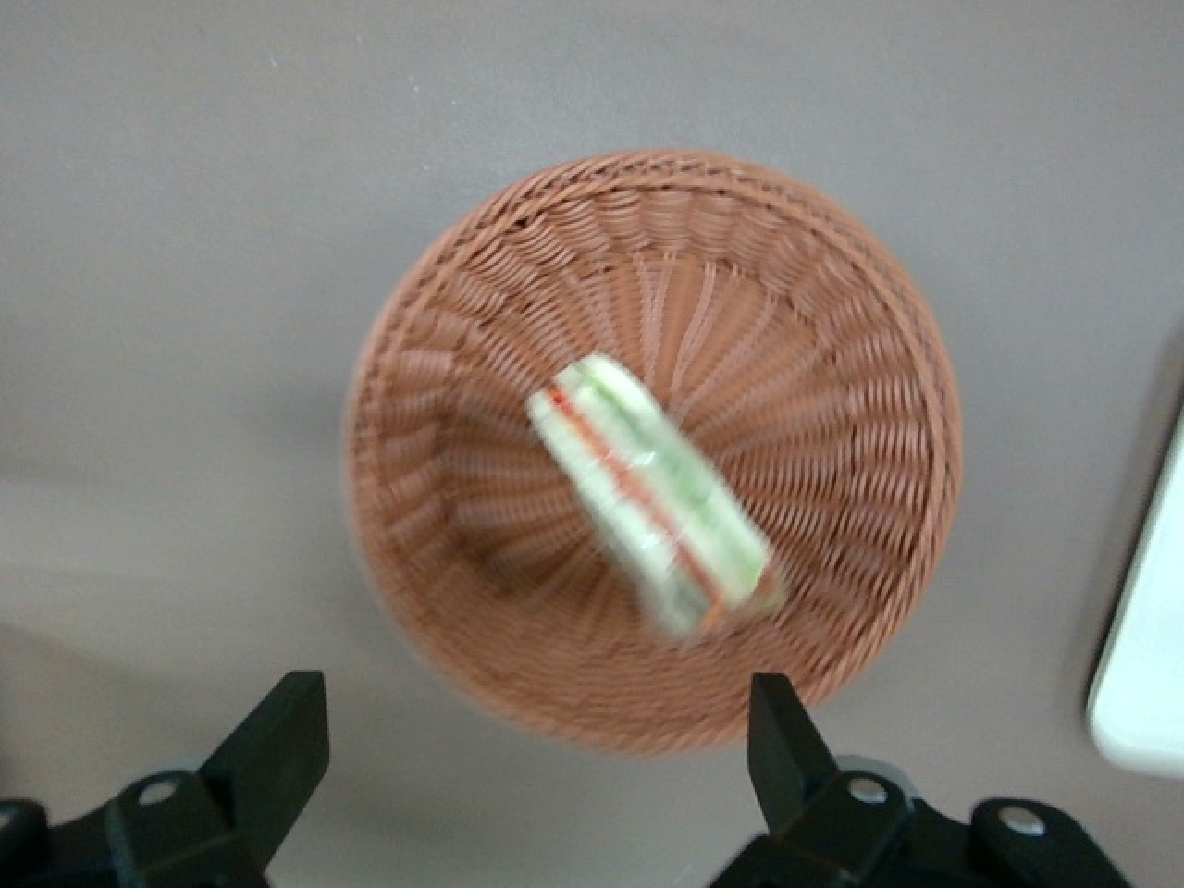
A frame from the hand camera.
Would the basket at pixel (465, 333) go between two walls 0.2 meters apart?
nope
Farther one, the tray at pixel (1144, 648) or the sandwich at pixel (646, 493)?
Probably the tray.
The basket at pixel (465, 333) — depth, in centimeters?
About 36.3 centimeters.
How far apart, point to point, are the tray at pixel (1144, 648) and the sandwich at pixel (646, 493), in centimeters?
~32.8 centimeters
